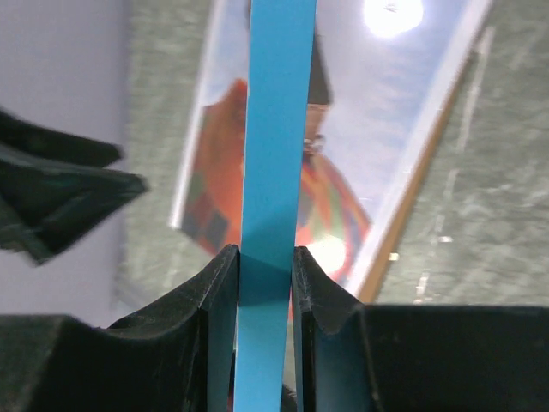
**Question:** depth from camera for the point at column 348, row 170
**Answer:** 37.4 centimetres

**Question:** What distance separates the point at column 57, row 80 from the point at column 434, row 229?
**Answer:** 53.7 centimetres

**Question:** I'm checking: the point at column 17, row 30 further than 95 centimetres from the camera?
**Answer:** no

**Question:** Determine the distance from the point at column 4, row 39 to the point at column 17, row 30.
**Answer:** 2.0 centimetres

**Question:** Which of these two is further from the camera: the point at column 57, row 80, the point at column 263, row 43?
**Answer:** the point at column 57, row 80

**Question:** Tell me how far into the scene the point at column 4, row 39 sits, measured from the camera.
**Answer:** 47.4 centimetres

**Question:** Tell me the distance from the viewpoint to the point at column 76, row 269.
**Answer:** 64.9 centimetres

